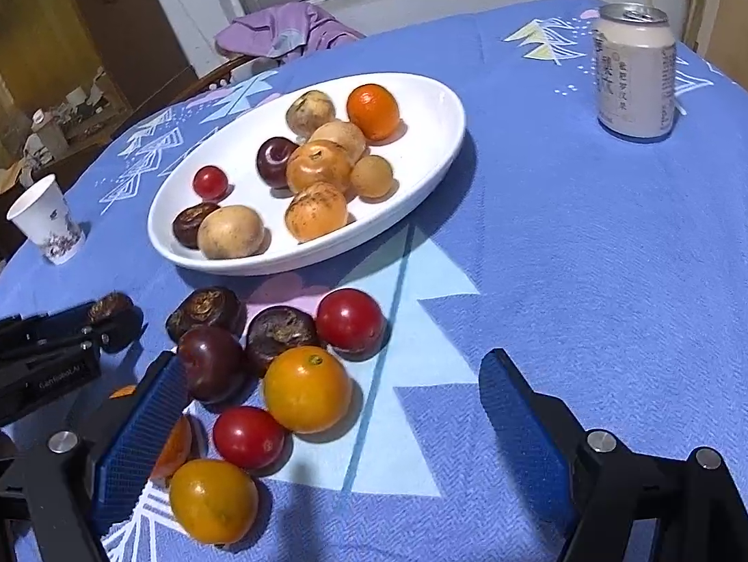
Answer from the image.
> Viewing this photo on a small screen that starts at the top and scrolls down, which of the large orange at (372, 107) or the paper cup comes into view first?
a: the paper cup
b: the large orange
b: the large orange
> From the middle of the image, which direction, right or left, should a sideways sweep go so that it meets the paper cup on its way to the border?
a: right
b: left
b: left
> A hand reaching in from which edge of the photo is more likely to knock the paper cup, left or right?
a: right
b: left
b: left
